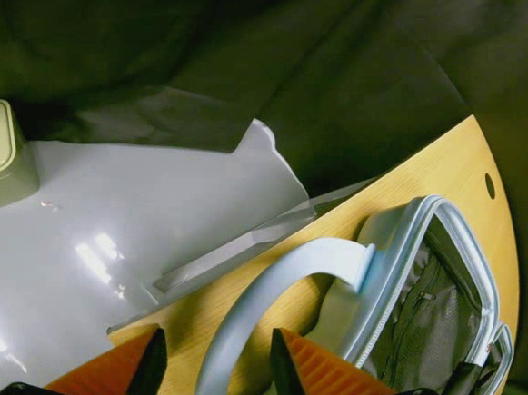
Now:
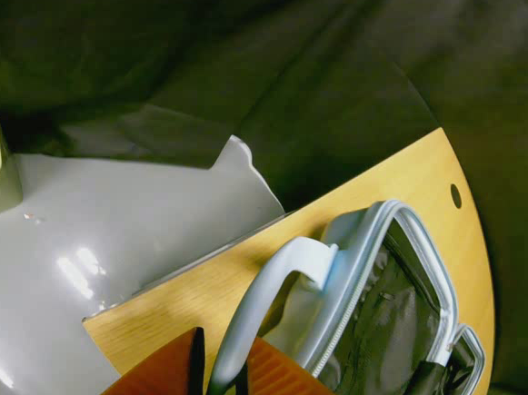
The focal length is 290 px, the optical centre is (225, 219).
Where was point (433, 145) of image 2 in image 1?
[467, 134]
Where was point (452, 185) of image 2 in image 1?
[486, 175]
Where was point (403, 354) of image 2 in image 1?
[442, 355]
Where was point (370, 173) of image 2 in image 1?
[407, 165]
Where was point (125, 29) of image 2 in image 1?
[142, 10]
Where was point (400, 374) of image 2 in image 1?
[439, 375]
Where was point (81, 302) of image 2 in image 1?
[99, 290]
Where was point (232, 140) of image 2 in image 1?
[254, 124]
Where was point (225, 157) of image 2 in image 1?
[248, 141]
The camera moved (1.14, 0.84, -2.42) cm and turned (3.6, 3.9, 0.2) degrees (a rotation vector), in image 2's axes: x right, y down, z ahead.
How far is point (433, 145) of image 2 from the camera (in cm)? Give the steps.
Same point in image 1: (467, 134)
Lens distortion: too large to triangulate
Estimated depth ~ 45.0 cm
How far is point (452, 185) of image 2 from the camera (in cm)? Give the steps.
Same point in image 1: (486, 175)
Lens distortion: too large to triangulate
Estimated depth ~ 45.0 cm
